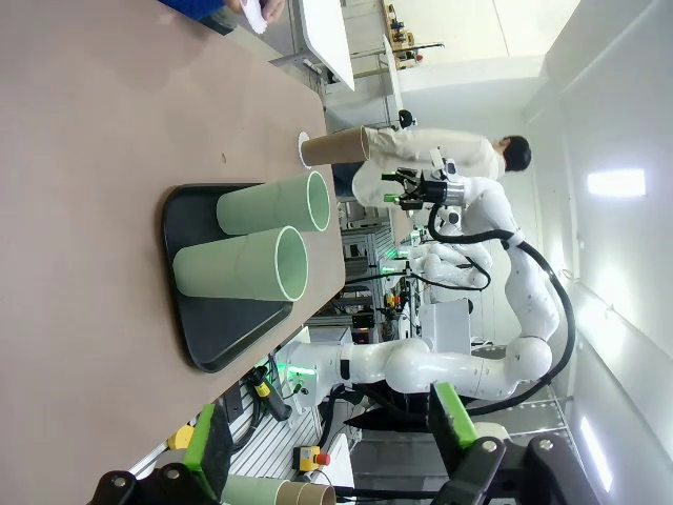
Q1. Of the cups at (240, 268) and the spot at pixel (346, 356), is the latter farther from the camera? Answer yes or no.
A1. Yes

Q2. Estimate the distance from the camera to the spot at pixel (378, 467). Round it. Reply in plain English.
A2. Somewhere near 308cm.

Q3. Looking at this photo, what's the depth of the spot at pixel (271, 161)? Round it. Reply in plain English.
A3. Its depth is about 81cm.

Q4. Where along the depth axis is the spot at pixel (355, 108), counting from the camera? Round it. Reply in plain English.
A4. The camera is 426cm from the spot at pixel (355, 108).

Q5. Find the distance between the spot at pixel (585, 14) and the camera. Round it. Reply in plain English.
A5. Estimated at 262cm.

